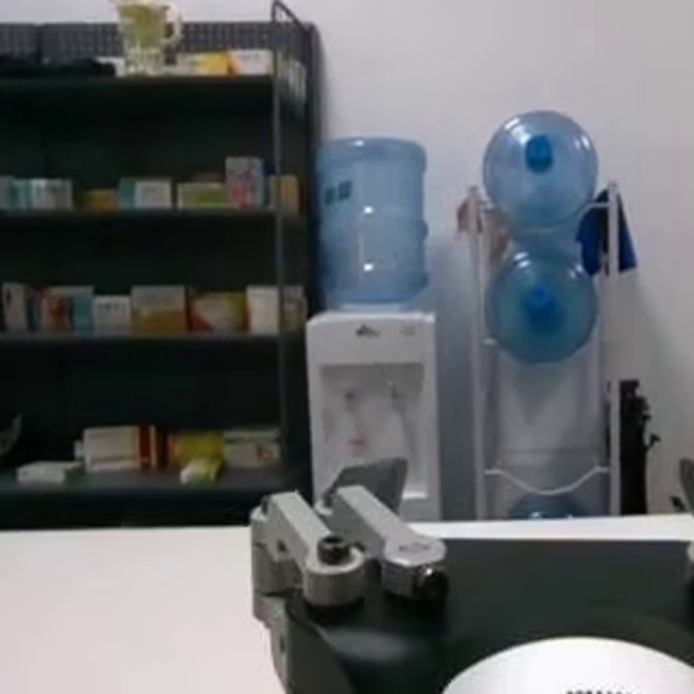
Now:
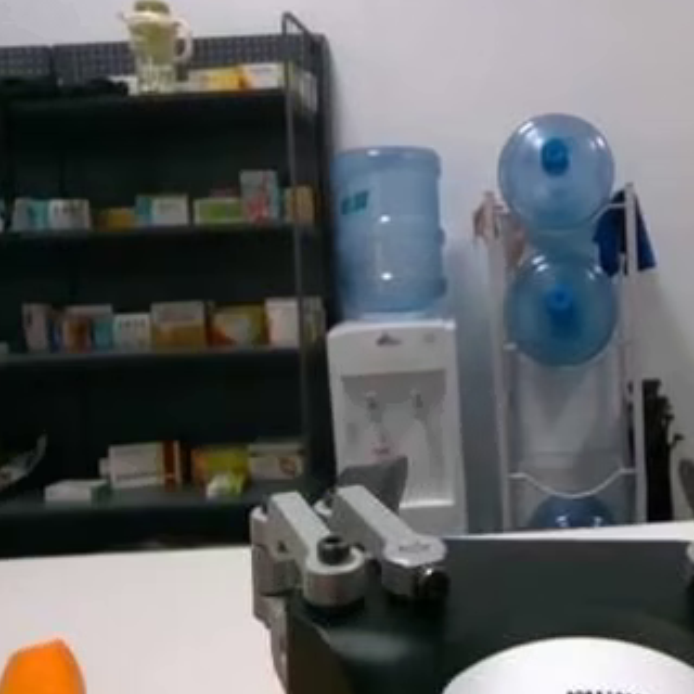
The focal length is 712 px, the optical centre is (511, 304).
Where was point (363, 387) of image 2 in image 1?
[340, 377]
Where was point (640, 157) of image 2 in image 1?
[627, 159]
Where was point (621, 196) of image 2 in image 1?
[604, 195]
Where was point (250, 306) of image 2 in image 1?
[231, 293]
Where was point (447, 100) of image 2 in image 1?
[436, 94]
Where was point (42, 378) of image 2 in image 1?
[19, 358]
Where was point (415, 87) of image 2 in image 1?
[404, 80]
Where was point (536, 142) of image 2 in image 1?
[522, 138]
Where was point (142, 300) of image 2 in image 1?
[123, 282]
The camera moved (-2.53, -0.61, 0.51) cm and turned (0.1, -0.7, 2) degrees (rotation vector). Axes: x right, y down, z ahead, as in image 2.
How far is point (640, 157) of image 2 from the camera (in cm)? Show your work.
Same point in image 1: (627, 159)
Lens distortion: small
Without the rotation = (627, 159) rotated by (-0.1, 0.7, -2) degrees = (631, 156)
Shift in x = 631 - 640 = -9 px, too small to triangulate
Depth by eye: about 202.4 cm
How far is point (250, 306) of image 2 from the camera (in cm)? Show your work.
Same point in image 1: (231, 293)
Lens distortion: small
Without the rotation = (231, 293) rotated by (-0.1, 0.7, -2) degrees = (241, 304)
Shift in x = 241 - 250 = -9 px, too small to triangulate
Depth by eye: about 201.4 cm
